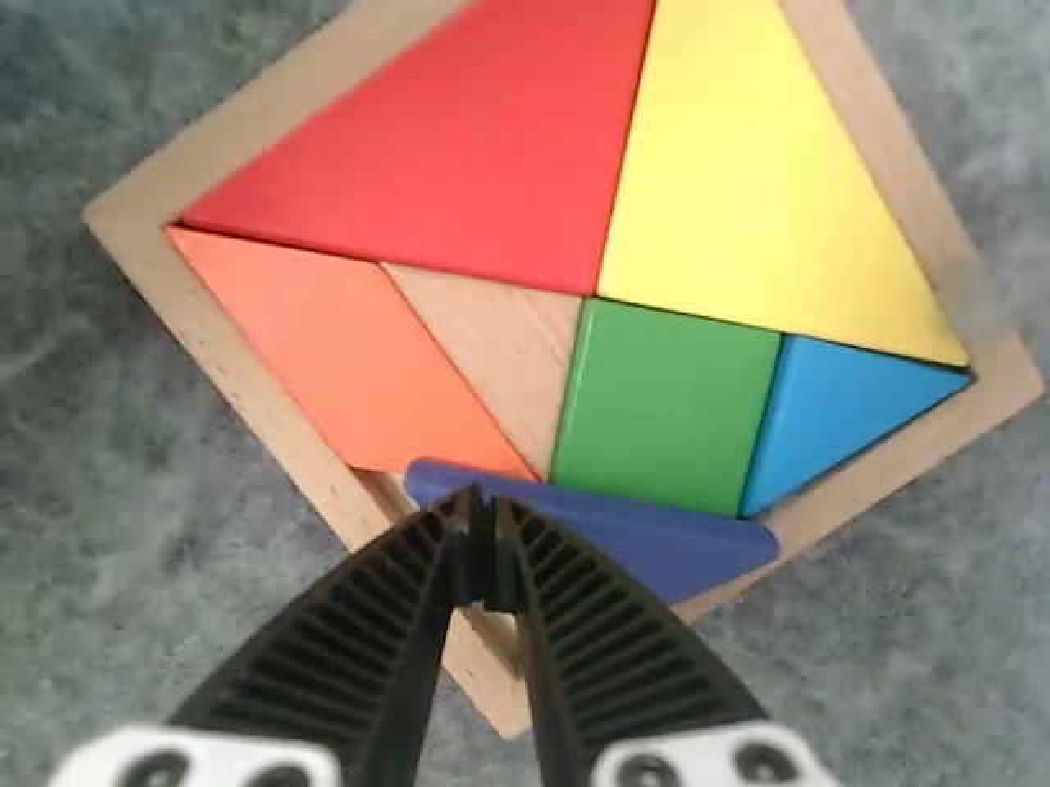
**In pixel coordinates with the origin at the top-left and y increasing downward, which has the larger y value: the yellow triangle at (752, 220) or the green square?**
The green square.

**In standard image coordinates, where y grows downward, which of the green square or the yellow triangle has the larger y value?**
The green square.

